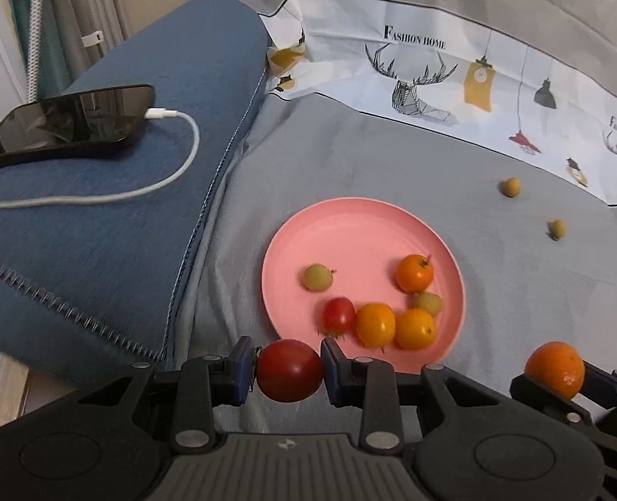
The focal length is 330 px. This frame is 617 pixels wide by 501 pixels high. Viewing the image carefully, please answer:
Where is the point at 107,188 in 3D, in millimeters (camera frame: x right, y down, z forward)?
(-132, -43, 183)

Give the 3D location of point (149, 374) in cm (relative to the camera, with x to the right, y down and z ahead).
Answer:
(-4.8, 3.7, 8.4)

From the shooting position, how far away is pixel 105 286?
171 millimetres

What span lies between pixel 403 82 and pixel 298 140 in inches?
10.54

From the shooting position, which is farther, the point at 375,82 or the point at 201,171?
the point at 375,82

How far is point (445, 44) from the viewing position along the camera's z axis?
1.601 feet

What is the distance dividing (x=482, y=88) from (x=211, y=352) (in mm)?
664

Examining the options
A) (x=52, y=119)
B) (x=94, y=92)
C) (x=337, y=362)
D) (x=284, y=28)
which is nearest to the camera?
(x=337, y=362)

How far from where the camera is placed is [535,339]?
0.293m

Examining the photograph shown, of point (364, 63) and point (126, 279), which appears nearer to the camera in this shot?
point (126, 279)

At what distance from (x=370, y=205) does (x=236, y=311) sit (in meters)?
0.181

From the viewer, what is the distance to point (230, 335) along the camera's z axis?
0.252 meters

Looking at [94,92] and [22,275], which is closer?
[22,275]

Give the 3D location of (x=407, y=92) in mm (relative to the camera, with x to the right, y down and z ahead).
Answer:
(181, -285, 518)

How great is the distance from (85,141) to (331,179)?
0.284 meters

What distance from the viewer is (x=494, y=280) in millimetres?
334

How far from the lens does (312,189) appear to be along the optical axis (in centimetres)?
37.8

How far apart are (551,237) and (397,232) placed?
0.878ft

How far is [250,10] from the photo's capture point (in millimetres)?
428

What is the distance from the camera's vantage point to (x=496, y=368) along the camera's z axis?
27.5 centimetres

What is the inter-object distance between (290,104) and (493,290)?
394 mm

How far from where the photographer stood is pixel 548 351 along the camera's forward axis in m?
0.136

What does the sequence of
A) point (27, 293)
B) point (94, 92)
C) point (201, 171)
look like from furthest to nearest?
point (201, 171), point (94, 92), point (27, 293)
